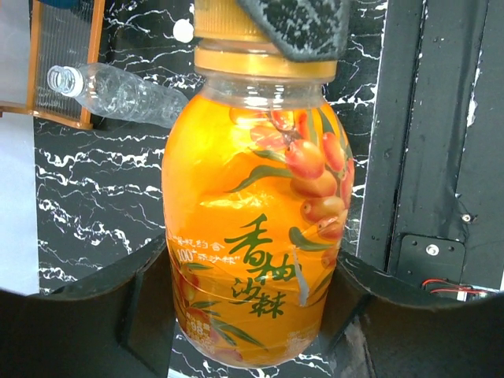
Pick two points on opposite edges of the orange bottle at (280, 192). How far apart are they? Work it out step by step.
Actual size: about 5.7 cm
Endpoints: (162, 168), (348, 207)
Apparent size = sqrt((348 - 162)^2 + (207 - 168)^2) = 190 px
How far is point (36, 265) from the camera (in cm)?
72.5
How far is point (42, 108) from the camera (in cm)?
63.3
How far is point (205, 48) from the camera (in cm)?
7.7
